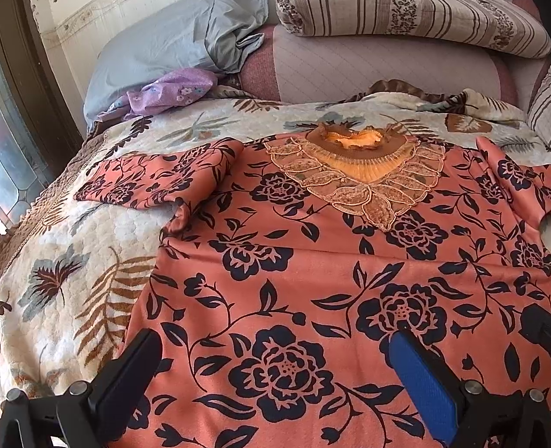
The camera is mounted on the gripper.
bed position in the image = <72, 268>
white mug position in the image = No white mug visible.
